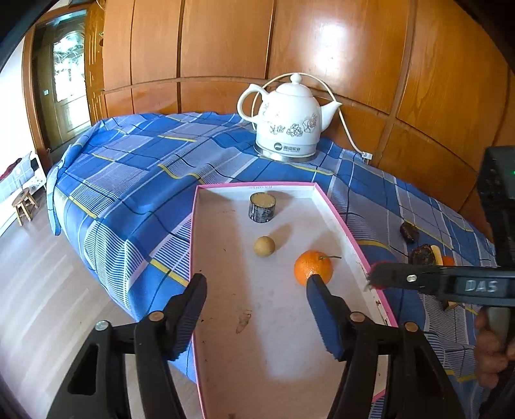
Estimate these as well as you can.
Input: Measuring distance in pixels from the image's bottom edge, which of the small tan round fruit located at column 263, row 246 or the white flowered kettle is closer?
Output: the small tan round fruit
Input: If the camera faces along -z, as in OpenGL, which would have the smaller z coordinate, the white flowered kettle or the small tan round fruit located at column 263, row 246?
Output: the white flowered kettle
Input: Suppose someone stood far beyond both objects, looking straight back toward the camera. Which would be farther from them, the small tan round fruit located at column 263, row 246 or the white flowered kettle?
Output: the small tan round fruit
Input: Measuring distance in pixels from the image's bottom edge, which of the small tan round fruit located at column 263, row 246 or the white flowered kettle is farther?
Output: the white flowered kettle
